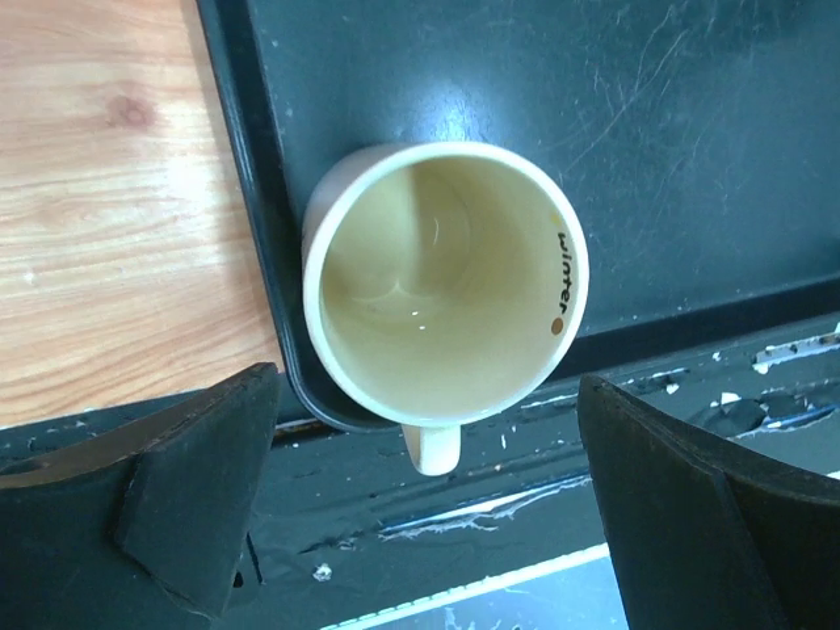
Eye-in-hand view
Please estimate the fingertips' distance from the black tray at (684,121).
19.0 centimetres
